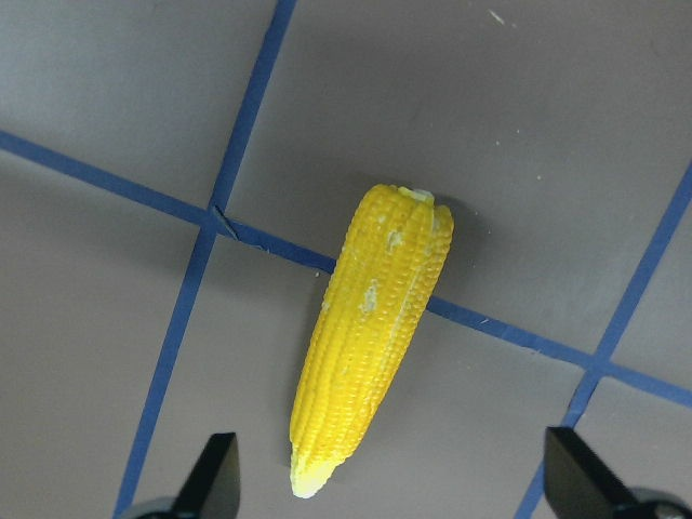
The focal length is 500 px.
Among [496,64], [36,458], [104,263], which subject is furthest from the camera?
[36,458]

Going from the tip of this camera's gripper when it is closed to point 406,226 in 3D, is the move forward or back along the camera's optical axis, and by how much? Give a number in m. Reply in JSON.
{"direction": "forward", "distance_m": 0.075}

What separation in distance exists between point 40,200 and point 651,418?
0.379 metres

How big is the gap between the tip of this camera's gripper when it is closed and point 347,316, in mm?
92

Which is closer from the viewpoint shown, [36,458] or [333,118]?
[333,118]

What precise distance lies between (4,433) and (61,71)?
8.81 inches

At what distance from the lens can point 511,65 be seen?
0.263 meters

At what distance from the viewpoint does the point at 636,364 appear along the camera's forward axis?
0.292 m

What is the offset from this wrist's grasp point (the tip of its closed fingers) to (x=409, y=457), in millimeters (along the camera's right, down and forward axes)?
(25, 63, 148)

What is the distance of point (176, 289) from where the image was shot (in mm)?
293

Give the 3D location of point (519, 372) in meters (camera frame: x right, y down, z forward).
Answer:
(0.101, 0.065, 0.296)

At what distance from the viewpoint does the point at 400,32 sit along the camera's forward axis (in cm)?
26.2

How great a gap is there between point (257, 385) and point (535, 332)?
6.58 inches

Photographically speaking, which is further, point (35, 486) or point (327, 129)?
point (35, 486)

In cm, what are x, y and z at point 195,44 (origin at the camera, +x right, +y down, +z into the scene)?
(-8.2, -11.5, 26.7)

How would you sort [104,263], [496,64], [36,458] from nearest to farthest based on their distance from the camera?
[496,64]
[104,263]
[36,458]

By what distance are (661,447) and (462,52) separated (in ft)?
0.852

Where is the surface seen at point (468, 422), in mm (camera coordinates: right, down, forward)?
(72, 97, 303)

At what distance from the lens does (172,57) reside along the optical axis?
0.880ft

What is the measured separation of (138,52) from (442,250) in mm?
192

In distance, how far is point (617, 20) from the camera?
0.257 m

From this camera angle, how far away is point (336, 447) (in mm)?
264

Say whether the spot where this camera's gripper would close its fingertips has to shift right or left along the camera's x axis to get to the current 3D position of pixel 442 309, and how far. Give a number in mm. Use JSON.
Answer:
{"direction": "right", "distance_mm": 42}

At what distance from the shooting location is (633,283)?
0.283 metres

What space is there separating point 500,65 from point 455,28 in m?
0.030

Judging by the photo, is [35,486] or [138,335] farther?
[35,486]

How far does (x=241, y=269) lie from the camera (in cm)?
28.9
